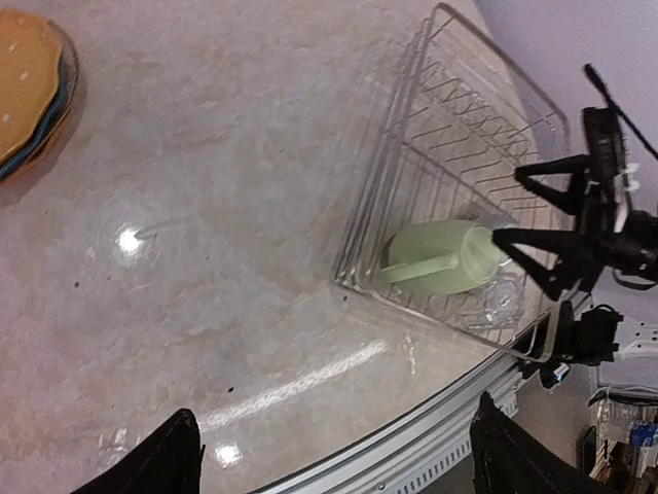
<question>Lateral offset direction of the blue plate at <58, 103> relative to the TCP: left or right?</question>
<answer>left</answer>
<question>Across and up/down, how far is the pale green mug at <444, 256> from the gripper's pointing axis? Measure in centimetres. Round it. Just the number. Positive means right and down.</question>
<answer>[11, 6]</answer>
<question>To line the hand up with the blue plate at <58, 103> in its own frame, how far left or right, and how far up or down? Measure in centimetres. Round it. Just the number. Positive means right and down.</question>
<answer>[-25, -10]</answer>
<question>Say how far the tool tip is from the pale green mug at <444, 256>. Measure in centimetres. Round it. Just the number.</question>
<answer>26</answer>
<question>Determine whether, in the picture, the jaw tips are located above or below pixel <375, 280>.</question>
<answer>below</answer>
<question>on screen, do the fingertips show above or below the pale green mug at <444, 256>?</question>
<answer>below</answer>
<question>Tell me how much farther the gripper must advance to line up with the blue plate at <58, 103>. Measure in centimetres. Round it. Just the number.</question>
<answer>22</answer>
